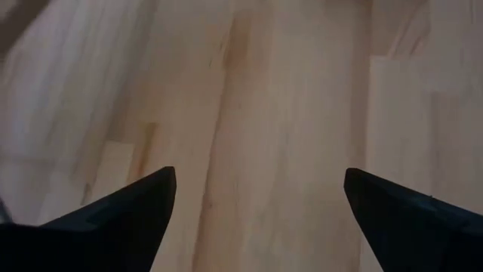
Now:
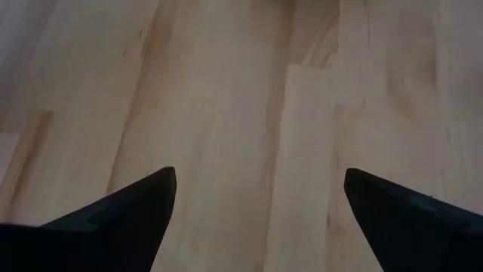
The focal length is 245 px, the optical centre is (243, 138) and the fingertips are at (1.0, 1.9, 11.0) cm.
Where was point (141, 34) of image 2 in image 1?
[221, 46]
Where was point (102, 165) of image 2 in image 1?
[198, 169]
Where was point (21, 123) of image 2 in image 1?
[134, 133]
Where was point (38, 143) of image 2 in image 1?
[148, 151]
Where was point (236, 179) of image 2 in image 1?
[321, 177]
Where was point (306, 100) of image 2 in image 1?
[394, 92]
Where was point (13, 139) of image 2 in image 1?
[130, 148]
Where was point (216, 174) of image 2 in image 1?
[301, 173]
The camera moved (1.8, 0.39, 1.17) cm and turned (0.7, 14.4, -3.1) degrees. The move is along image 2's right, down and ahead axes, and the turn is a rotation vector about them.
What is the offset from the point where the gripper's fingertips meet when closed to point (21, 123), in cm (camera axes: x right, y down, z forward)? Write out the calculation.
Match in image 1: (134, 133)
Lens distortion: small, but the point shifts too little to triangulate reliably
Estimated depth: about 21.9 cm
Right of the camera: about -20.1 cm
Down from the camera: about -1.4 cm
Offset = (right, down, depth) - fingertips = (-20.1, -1.4, 21.9) - (1.0, 1.9, 11.0) = (-21.1, -3.3, 10.9) cm
Between the fingers? no
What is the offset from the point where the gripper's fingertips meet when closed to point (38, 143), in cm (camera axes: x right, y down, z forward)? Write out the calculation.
Match in image 1: (148, 151)
Lens distortion: small
Without the rotation = (148, 151) rotated by (-0.7, -14.4, 3.1) degrees = (67, 148)
Shift in x = 67 - 38 = 29 px
Pixels from centre = 67 - 243 = -176 px
Depth = (focal length * move right - pixels from centre * move ahead) / shift = (245 * 1.8 - (-176) * 1.17) / 29 = (441 - (-205.92)) / 29 = 646.92 / 29 = 22.3 cm
Right of the camera: about -18.9 cm
Down from the camera: about 0.5 cm
Offset = (right, down, depth) - fingertips = (-18.9, 0.5, 22.3) - (1.0, 1.9, 11.0) = (-19.9, -1.4, 11.3) cm
Between the fingers? no
